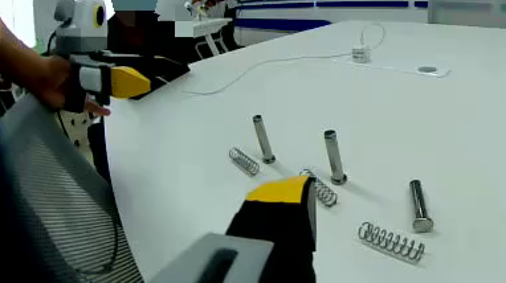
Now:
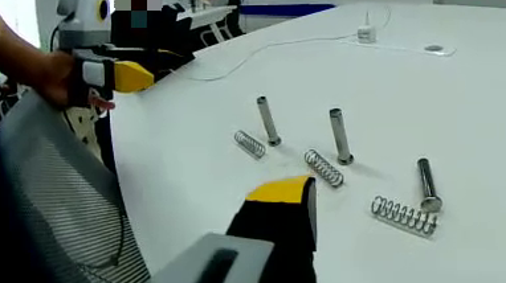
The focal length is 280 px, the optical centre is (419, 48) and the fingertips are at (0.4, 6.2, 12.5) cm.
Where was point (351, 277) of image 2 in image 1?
out of view
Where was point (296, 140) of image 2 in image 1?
[289, 161]
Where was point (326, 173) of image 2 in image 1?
[320, 193]
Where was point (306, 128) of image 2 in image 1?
[301, 149]
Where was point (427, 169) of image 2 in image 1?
[419, 190]
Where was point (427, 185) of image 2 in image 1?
[418, 206]
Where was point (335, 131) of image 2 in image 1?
[329, 152]
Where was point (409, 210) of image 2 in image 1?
[396, 237]
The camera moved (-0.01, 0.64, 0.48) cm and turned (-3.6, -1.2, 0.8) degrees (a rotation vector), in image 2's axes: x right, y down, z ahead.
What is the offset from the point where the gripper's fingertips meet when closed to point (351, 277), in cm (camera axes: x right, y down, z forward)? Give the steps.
Match in image 1: out of view, so can't triangulate
Depth ≈ 13.4 cm
Right of the camera ≈ -4.5 cm
Down from the camera ≈ 15.0 cm
Offset = (right, down, depth) − fingertips = (-4.5, 15.0, 13.4) − (0.4, 6.2, 12.5) = (-4.9, 8.8, 0.9) cm
Is that point where the fingertips would close? no
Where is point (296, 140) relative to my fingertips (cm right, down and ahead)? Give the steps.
Match in image 1: (289, 161)
Lens distortion: too large to triangulate
Depth ≈ 28.8 cm
Right of the camera ≈ -14.3 cm
Down from the camera ≈ 10.6 cm
Offset = (right, down, depth) − fingertips = (-14.3, 10.6, 28.8) − (0.4, 6.2, 12.5) = (-14.7, 4.4, 16.3) cm
Is that point where the fingertips would close? no
